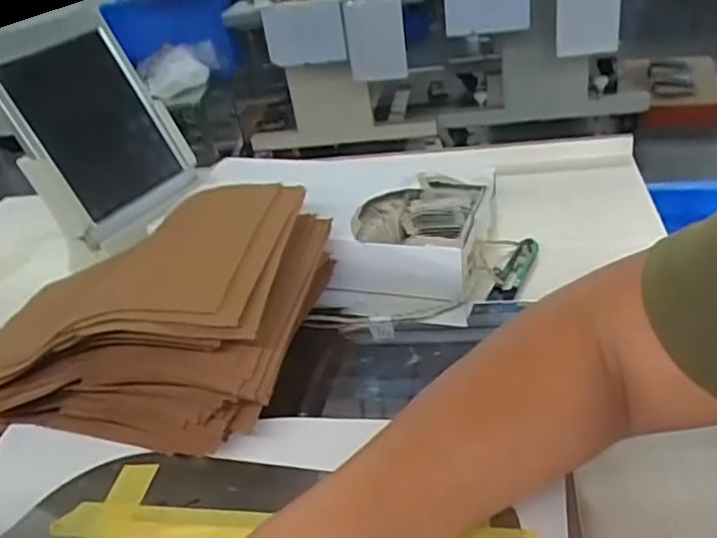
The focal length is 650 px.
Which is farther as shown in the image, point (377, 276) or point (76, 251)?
point (76, 251)

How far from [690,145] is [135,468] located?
2627mm

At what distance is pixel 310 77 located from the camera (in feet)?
8.61

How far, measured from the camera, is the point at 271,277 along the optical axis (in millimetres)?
453

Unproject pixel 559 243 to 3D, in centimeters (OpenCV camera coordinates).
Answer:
(18.5, -2.4, 60.0)

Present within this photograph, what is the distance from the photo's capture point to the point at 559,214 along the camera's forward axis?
70.4cm

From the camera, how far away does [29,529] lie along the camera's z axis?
398mm

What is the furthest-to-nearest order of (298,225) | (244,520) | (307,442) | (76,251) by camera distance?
(76,251)
(298,225)
(307,442)
(244,520)

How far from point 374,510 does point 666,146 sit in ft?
8.40

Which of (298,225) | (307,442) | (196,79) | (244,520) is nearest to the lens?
(244,520)

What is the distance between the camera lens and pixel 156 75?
8.574ft

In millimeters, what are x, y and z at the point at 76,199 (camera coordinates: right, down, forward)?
(-273, -68, 629)

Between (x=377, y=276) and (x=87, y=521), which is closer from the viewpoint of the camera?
(x=87, y=521)

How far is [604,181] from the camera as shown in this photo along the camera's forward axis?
0.70 metres

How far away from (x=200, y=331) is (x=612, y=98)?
2669 mm

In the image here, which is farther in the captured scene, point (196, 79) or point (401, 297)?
point (196, 79)

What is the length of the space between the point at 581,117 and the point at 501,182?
7.189ft

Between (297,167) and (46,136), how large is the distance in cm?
25.6

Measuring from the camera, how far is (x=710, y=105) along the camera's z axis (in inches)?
101.23

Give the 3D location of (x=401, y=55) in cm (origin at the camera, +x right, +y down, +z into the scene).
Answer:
(17.0, -84.9, 258.0)

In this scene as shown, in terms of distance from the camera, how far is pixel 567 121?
8.902 feet

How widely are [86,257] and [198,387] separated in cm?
31.5

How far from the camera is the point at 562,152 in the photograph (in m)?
0.72
